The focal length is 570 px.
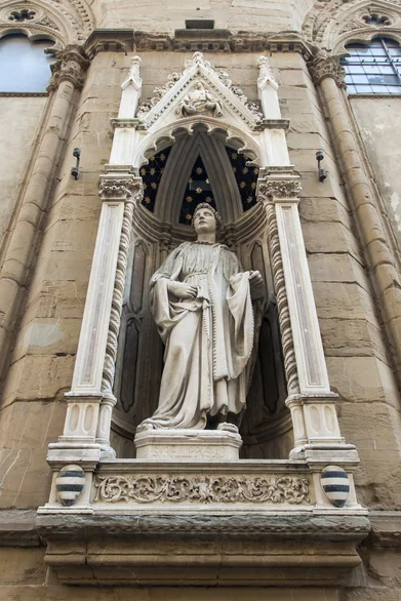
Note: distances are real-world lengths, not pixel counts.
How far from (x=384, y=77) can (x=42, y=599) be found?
1091 centimetres

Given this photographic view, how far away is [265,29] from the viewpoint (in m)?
10.5

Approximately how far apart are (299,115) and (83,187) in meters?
3.55

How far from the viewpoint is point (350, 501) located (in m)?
4.45

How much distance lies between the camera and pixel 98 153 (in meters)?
8.10

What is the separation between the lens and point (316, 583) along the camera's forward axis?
429 cm

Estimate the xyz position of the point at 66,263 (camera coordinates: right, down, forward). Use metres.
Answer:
(-1.58, -0.44, 6.73)

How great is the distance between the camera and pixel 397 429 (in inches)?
217

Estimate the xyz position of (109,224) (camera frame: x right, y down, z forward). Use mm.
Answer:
(-1011, -846, 6350)

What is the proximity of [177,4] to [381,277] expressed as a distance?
719 cm

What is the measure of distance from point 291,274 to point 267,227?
4.01 feet

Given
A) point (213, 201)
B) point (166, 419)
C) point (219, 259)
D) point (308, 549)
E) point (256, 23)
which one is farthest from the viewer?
point (256, 23)

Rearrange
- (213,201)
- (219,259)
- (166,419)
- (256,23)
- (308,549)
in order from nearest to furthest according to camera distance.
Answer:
(308,549) → (166,419) → (219,259) → (213,201) → (256,23)

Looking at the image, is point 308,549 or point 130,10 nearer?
point 308,549

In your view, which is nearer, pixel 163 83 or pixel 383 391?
pixel 383 391

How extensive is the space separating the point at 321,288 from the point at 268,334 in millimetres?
803

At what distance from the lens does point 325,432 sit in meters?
4.82

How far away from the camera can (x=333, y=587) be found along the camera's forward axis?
4.32m

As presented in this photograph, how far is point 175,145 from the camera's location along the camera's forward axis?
26.4 ft

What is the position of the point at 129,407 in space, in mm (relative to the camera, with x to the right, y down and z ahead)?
(-752, 1138, 6081)

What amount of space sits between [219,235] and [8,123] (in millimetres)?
4368

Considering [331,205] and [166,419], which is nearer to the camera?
[166,419]

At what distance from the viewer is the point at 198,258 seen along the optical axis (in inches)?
265
